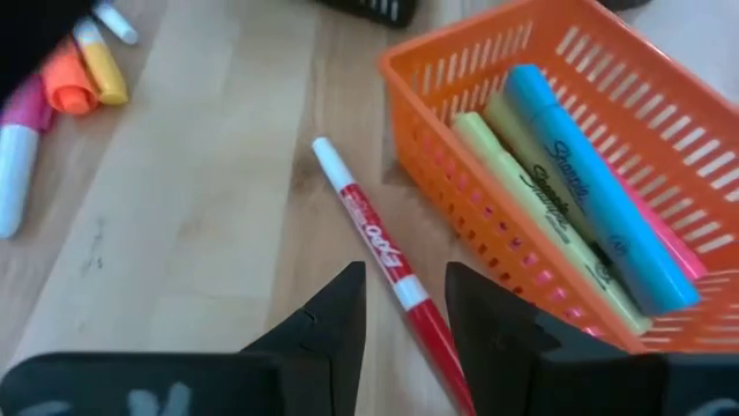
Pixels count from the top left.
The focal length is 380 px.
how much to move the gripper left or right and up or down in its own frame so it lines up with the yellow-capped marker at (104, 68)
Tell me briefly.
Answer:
Move 142 mm to the left and 56 mm up.
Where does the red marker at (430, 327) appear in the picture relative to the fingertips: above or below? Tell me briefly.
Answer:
In the picture, the red marker at (430, 327) is below the fingertips.
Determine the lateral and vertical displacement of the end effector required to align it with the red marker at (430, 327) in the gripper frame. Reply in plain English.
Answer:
Needs 12 mm to the right and 38 mm down to point at the red marker at (430, 327).
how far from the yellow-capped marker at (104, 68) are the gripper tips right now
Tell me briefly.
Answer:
Approximately 182 mm.
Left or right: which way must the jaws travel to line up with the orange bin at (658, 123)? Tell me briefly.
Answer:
My answer: right.
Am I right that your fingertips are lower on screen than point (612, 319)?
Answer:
No.
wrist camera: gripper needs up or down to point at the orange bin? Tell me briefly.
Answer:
Nudge it up.
